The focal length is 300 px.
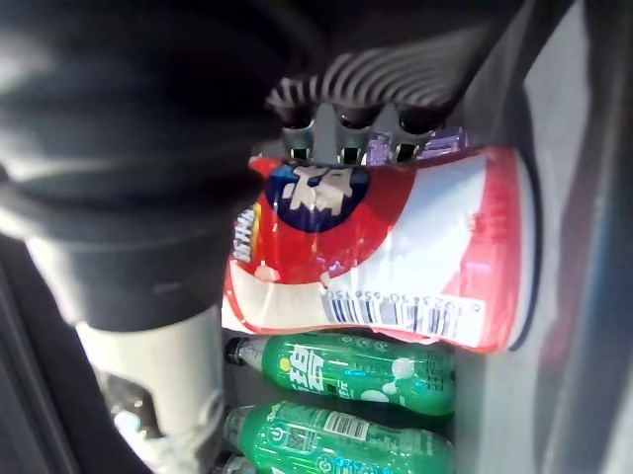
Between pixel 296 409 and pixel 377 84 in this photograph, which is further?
pixel 296 409

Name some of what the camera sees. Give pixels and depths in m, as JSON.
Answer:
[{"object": "gum bottle", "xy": [396, 251], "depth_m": 0.092}]

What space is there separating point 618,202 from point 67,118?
88 millimetres

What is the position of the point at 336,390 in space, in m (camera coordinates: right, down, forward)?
(0.025, 0.123, 0.258)

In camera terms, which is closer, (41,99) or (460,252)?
(41,99)

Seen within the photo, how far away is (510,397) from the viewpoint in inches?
4.03

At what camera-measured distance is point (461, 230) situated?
85 mm

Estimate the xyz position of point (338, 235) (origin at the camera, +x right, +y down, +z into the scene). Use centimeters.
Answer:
(1.0, -0.4, 9.8)

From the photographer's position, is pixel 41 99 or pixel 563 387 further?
pixel 563 387

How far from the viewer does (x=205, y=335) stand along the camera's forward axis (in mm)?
71

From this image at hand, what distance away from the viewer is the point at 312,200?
101mm

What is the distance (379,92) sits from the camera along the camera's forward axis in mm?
71

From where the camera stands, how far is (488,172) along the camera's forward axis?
8.5 cm

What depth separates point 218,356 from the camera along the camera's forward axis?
0.08 m

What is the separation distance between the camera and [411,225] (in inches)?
3.57

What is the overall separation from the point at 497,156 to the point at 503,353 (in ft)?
0.23

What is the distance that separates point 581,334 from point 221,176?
0.263 ft

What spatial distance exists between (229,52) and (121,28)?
0.046 feet
